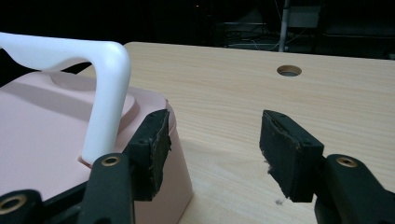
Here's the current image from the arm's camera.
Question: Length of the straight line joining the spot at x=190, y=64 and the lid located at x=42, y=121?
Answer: approximately 392 mm

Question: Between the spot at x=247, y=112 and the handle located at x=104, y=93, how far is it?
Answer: approximately 274 mm

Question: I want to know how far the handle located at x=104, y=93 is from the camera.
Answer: approximately 122 mm

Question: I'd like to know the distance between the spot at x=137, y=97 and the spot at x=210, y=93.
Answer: approximately 249 mm

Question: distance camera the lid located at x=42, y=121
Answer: approximately 164 mm

